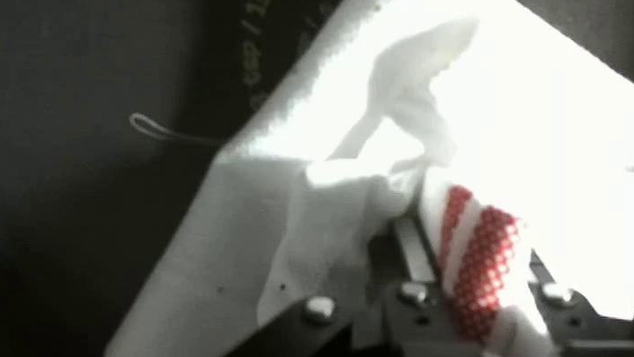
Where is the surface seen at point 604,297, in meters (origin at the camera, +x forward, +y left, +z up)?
(0.164, -0.072, -0.030)

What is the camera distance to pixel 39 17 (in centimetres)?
17.6

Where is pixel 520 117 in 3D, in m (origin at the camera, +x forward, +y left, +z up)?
(0.159, -0.049, 0.015)

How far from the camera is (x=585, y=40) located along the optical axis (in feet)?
0.54

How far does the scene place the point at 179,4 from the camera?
6.76 inches

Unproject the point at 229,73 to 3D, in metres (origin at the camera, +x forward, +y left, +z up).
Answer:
(0.175, 0.023, 0.028)

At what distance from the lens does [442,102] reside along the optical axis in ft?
0.50

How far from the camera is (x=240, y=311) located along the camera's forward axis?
17.3 centimetres

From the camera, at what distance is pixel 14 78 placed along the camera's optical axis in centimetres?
18.1

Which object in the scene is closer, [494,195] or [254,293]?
[494,195]

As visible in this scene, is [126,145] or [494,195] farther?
[126,145]

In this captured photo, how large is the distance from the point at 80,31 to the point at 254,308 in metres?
0.09

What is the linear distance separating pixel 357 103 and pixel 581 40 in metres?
0.06

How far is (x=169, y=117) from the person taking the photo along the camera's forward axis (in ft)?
0.59

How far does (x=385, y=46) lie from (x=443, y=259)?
0.176 ft

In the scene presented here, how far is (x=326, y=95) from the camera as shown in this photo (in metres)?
0.16

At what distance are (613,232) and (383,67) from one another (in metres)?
0.07

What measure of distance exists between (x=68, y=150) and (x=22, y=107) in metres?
0.02

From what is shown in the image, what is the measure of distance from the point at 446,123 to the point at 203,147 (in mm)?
67

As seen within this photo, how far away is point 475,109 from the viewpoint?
0.507 feet
